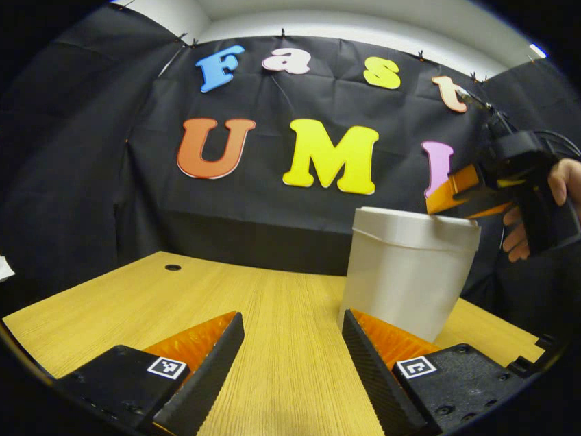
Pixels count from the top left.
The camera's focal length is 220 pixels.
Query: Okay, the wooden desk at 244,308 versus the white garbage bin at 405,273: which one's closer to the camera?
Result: white garbage bin
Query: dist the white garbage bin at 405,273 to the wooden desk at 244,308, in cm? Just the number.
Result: 33.1
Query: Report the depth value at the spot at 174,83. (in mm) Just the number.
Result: 690
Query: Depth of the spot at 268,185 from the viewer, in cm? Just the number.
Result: 73.8
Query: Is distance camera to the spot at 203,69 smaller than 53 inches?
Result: yep
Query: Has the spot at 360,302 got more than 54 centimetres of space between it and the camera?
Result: nope
